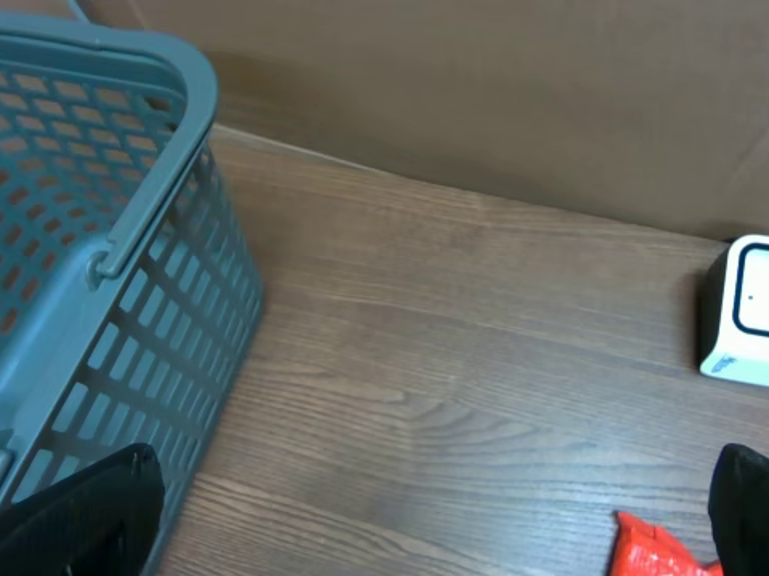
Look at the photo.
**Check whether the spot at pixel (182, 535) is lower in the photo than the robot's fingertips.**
yep

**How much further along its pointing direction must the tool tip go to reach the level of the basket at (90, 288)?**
6.7 inches

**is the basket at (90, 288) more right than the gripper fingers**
nope

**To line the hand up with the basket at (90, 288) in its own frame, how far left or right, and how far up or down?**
6.9 inches to the left, 1.8 inches down

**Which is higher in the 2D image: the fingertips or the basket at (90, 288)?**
the basket at (90, 288)

